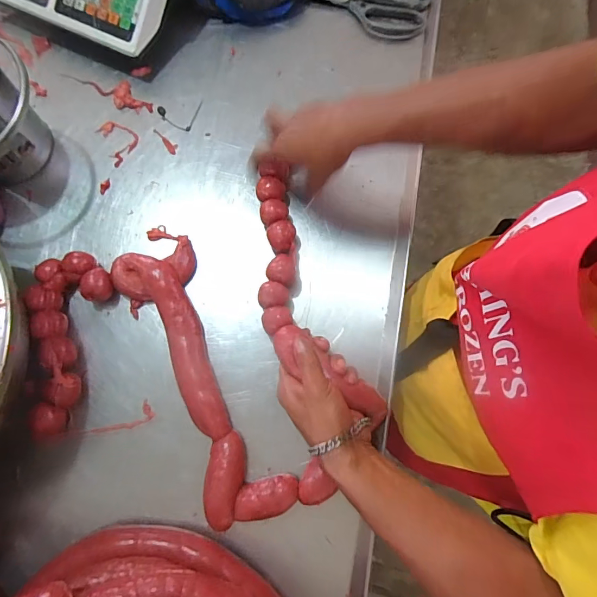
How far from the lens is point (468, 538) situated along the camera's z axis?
313mm

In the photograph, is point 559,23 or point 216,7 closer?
point 216,7

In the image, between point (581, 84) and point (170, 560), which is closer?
point (581, 84)

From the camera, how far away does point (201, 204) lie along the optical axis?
512 millimetres

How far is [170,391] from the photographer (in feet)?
1.506

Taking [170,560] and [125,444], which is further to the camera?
[125,444]

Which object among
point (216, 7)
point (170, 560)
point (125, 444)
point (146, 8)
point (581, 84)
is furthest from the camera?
point (216, 7)

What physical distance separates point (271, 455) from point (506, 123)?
396 mm

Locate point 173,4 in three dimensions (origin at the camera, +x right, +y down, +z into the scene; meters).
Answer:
(-0.171, -0.402, 0.550)

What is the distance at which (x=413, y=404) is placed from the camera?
1.596 ft

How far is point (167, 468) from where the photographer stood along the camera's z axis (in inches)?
17.30

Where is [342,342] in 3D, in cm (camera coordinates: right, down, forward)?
(5.1, 5.1, 46.8)

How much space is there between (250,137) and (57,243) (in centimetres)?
28.0

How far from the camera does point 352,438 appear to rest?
1.227 feet

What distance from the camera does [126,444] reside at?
0.444 meters

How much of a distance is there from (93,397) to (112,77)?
1.416 feet

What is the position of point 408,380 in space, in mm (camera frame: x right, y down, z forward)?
(132, 98, 482)

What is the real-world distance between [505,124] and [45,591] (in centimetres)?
54.5

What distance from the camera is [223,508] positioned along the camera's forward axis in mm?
400

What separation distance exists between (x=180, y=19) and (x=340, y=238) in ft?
1.254

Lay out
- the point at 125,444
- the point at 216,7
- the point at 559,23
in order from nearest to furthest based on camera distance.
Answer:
the point at 125,444, the point at 216,7, the point at 559,23

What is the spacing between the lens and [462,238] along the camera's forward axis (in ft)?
4.348

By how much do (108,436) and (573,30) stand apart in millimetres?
2180
